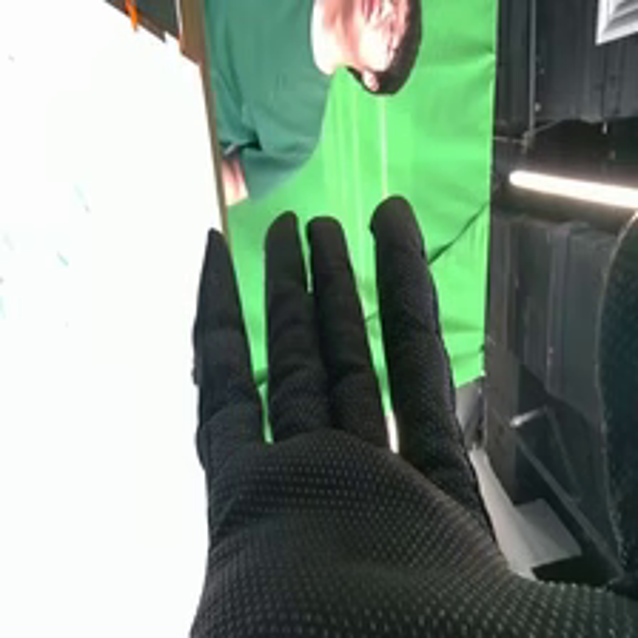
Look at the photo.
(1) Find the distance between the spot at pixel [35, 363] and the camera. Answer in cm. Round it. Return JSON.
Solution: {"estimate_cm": 14}
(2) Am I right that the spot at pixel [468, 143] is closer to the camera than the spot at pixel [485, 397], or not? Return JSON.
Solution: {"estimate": true}
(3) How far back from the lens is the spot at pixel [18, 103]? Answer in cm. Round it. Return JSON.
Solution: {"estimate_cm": 15}
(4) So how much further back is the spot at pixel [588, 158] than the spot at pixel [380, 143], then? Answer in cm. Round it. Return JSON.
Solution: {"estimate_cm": 58}
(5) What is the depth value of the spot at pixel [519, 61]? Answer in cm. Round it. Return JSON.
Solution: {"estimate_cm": 245}
